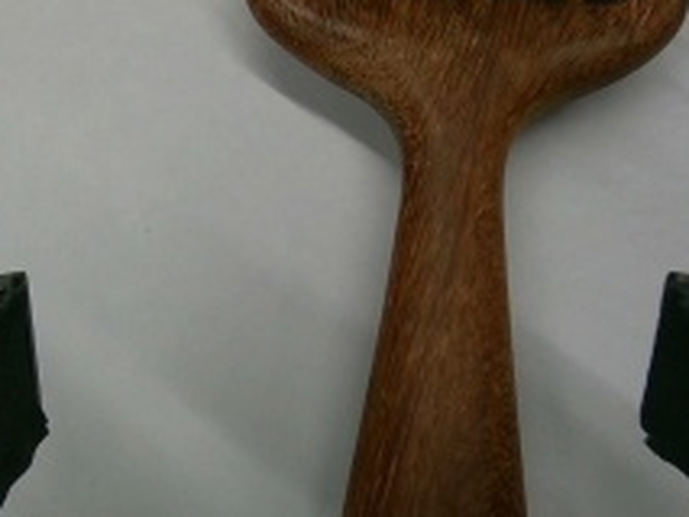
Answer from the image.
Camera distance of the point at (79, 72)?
0.14 m.
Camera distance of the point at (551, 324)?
0.13 m.
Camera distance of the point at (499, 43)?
0.12 m.
